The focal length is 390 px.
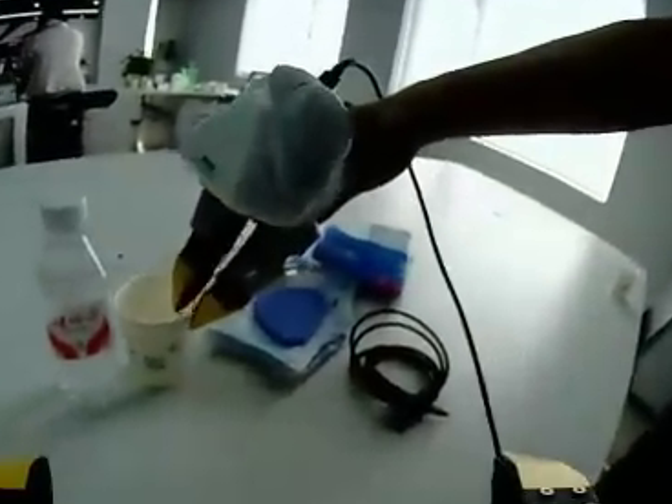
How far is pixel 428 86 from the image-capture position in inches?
9.67

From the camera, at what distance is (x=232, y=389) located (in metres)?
0.329

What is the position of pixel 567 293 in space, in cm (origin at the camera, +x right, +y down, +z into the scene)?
(46.8, 7.2, 67.8)

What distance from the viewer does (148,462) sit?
238 mm

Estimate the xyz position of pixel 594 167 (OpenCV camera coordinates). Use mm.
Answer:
(1555, -527, 1903)

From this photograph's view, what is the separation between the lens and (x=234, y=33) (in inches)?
168.73

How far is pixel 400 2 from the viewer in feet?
8.569

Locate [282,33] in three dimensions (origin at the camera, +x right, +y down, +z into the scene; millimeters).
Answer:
(-528, -2453, 3826)

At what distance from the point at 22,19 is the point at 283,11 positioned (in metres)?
3.438

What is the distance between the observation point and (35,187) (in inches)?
25.20

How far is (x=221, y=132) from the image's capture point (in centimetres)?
18.1

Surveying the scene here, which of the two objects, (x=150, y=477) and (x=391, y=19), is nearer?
(x=150, y=477)

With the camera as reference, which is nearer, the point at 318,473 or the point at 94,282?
the point at 94,282

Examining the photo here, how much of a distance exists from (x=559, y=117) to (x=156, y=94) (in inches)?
128.57

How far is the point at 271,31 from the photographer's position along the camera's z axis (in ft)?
12.946

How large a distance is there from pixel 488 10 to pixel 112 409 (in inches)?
114.34

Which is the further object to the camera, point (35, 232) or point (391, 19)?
point (391, 19)

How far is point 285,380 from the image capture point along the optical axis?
0.353 metres

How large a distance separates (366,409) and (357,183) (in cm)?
20.9

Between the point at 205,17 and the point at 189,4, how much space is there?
651 mm

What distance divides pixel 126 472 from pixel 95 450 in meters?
0.034

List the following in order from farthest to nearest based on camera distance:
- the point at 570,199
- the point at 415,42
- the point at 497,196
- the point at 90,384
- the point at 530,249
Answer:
the point at 415,42
the point at 570,199
the point at 497,196
the point at 530,249
the point at 90,384

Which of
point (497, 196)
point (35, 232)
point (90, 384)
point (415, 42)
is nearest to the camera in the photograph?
point (90, 384)
